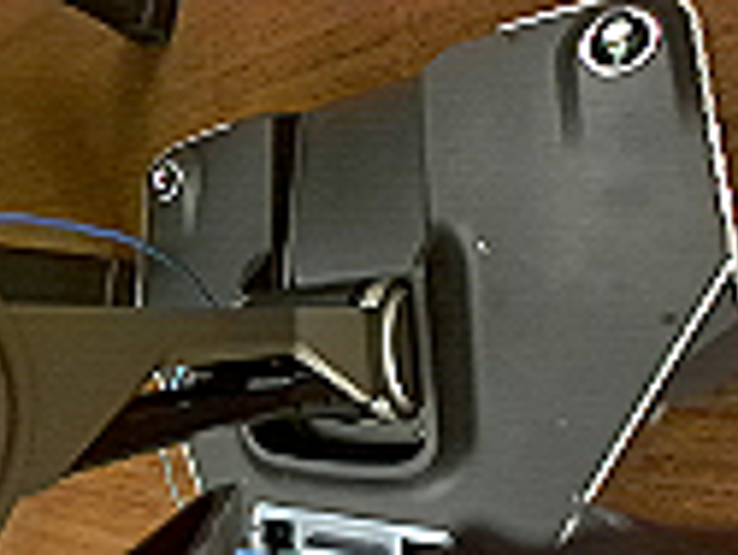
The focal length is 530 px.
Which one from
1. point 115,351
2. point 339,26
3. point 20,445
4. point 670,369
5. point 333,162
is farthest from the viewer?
point 339,26

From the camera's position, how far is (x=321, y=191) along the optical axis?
24.84 inches

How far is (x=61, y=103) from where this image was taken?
1.25 metres

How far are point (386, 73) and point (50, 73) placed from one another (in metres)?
0.95

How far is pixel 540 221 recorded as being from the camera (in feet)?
1.53

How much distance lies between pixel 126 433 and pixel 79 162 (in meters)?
1.15

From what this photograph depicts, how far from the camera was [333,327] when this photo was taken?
0.40 metres

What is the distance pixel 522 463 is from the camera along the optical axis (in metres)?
0.44

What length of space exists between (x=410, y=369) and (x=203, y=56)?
86.4 centimetres

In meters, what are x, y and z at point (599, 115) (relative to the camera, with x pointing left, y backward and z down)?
(-0.189, -0.458, -0.134)

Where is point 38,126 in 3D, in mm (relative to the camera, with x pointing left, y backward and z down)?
(834, -1283, -382)

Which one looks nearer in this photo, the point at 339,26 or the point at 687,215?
the point at 687,215

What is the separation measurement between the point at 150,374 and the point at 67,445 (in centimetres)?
5.1

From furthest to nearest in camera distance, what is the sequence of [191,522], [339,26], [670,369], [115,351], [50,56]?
1. [50,56]
2. [339,26]
3. [670,369]
4. [115,351]
5. [191,522]

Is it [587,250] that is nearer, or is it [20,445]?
[20,445]

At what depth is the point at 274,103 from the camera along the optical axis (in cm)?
94.2

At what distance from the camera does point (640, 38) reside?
0.45m

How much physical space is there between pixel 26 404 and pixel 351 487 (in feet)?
1.17

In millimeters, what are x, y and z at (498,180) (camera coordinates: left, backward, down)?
(-114, -486, -87)

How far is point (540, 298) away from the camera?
456 mm

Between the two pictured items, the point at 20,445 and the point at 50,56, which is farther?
the point at 50,56

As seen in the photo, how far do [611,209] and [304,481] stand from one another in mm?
370

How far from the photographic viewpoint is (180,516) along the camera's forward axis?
0.393ft
